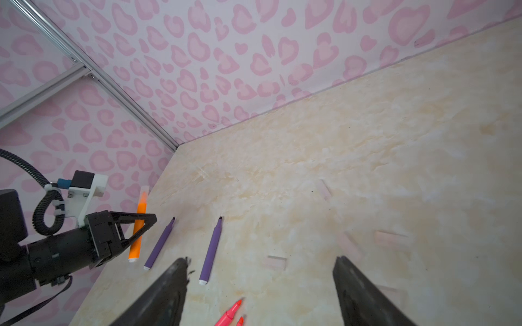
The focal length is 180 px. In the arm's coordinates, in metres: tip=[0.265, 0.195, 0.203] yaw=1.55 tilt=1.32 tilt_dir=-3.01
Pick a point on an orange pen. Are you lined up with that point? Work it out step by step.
Orange pen: pixel (133, 251)
Where the gripper would land if lowered straight down: (345, 322)
Offset right in the picture ≈ -0.304 m
Offset up in the picture ≈ 0.101 m
Picture right, in the arm's axes = (cos(yaw), sin(yaw)) = (cos(1.55), sin(1.55)) = (0.021, 1.000)
Picture up, in the arm's axes = (-sin(yaw), cos(yaw)) = (-1.000, 0.021)
Move = offset right × picture right + offset up × picture up = -0.304 × (0.021, 1.000) + 0.101 × (-1.000, 0.021) = (-0.107, -0.302) m
Goal = tip + move = (0.265, 0.195) + (-0.107, -0.302) = (0.158, -0.107) m
Distance to move = √((-0.107)² + (-0.302)²) = 0.320 m
Lined up (within 0.02 m)? 0.320 ≥ 0.02, so no
